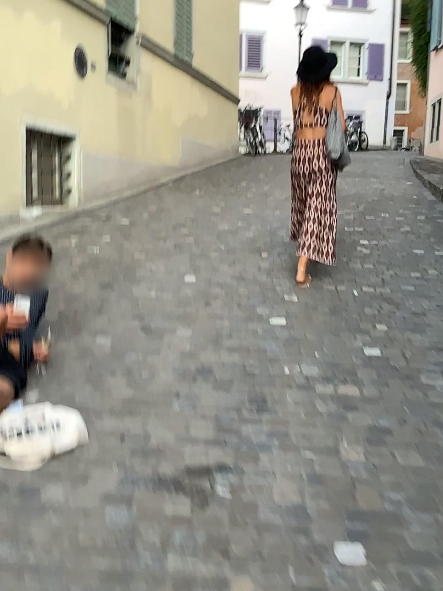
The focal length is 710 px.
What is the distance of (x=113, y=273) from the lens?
4.81 metres

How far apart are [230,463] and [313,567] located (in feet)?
1.93

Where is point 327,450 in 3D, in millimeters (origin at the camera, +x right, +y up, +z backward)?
(410, -600, -2770)

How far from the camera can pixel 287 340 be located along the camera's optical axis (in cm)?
399

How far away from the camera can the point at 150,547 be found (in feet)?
7.06

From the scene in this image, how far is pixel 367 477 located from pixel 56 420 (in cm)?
120

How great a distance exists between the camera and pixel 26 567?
81.1 inches

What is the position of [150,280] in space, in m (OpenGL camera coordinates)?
(-0.48, 0.10, -4.75)

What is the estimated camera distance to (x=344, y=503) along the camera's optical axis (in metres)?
2.42

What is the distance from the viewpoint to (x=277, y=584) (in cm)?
203

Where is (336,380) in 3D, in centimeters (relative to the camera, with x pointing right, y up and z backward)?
(56, -41, -348)

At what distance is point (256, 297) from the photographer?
15.2 ft

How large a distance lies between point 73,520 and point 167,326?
1938 millimetres

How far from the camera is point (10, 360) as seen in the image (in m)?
2.85

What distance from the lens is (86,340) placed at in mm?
3933
